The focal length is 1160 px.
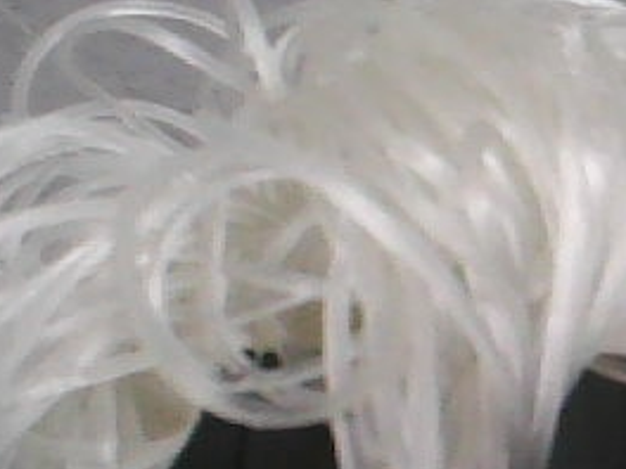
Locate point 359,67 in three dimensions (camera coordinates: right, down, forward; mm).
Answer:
(5, -18, 125)

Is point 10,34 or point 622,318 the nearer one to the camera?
point 622,318

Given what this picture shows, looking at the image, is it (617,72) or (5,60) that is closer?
(617,72)

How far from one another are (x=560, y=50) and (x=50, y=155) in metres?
0.072

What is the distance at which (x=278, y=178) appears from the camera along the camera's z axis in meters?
0.115

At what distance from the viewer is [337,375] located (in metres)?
0.102

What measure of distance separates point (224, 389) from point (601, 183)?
4.1cm

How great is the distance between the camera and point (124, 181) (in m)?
0.151

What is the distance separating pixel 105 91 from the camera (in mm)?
502

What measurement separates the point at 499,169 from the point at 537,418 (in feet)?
0.081

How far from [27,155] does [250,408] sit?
73 mm

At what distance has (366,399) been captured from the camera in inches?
3.97

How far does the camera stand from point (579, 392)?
10.4 centimetres

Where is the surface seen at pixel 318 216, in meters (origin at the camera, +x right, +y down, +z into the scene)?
(0.001, -0.002, 0.111)

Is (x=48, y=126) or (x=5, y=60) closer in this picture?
(x=48, y=126)

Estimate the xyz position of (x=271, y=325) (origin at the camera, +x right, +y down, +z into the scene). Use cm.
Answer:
(-0.4, 0.9, 11.2)

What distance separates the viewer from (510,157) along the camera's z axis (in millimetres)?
111

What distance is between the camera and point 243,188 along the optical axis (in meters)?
0.120

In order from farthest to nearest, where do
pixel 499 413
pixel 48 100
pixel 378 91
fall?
pixel 48 100, pixel 378 91, pixel 499 413

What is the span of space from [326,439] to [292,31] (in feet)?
0.182

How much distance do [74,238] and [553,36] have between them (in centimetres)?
6.2

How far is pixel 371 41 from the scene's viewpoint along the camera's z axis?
127 millimetres

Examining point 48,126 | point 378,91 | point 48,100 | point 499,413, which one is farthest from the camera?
point 48,100
